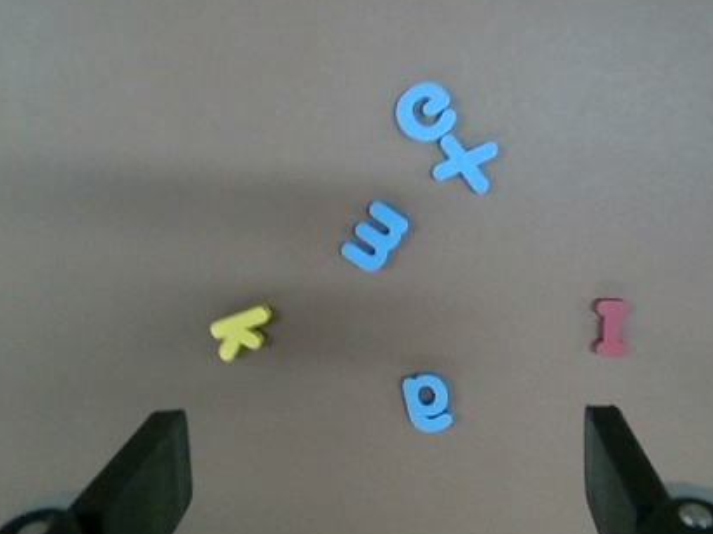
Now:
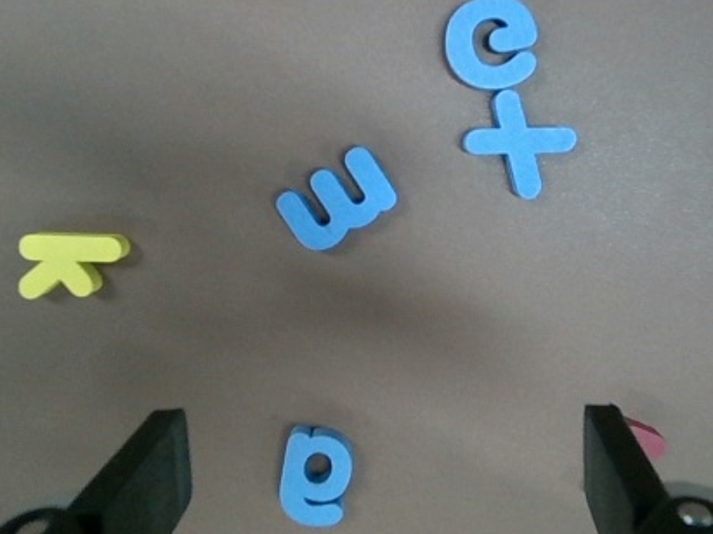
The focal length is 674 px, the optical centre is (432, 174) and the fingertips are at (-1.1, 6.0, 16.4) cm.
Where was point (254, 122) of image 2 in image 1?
[310, 211]
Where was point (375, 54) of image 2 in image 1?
[362, 145]
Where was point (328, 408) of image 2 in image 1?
[419, 359]
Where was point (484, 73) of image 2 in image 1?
[428, 131]
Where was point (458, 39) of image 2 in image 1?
[405, 117]
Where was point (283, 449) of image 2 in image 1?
[402, 392]
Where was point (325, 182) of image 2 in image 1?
[364, 229]
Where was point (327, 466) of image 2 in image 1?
[432, 392]
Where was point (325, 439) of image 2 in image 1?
[424, 377]
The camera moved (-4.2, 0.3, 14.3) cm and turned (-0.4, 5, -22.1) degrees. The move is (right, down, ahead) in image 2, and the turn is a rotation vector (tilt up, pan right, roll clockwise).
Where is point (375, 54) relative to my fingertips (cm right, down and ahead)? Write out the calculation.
Same point in image 1: (362, 145)
Lens distortion: small
Without the rotation = (362, 145) rotated by (0.4, -5, 22.1) degrees = (321, 104)
Parallax in x = 321 − 375 = -54 px
Pixels from centre = 321 − 432 = -111 px
Depth = (focal length × move right − pixels from centre × move ahead) / parallax = (674 × (-4.2) − (-111) × 14.3) / (-54) = (-2830.8 − (-1587.3)) / (-54) = -1243.5 / (-54) = 23.0 cm
Right of the camera = (x − centre x) × depth / focal length = (375 − 432) × 23.0 / 674 = -1.9 cm
Down from the camera = (y − centre y) × depth / focal length = (54 − 174) × 23.0 / 674 = -4.1 cm
Offset = (right, down, depth) − fingertips = (-1.9, -4.1, 23.0) − (-1.1, 6.0, 16.4) = (-0.8, -10.1, 6.6) cm
Between the fingers? no
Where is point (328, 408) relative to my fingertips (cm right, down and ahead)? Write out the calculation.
Same point in image 1: (419, 359)
Lens distortion: small
Without the rotation = (419, 359) rotated by (0.4, -5, 22.1) degrees = (293, 326)
Parallax in y = 326 − 408 = -82 px
Pixels from centre = 326 − 174 = 152 px
Depth = (focal length × move down − pixels from centre × move ahead) / parallax = (674 × 0.3 − 152 × 14.3) / (-82) = (202.2 − 2173.6) / (-82) = -1971.4 / (-82) = 24.0 cm
Right of the camera = (x − centre x) × depth / focal length = (328 − 432) × 24.0 / 674 = -3.7 cm
Down from the camera = (y − centre y) × depth / focal length = (408 − 174) × 24.0 / 674 = 8.3 cm
Offset = (right, down, depth) − fingertips = (-3.7, 8.3, 24.0) − (-1.1, 6.0, 16.4) = (-2.6, 2.3, 7.6) cm
Between the fingers? no
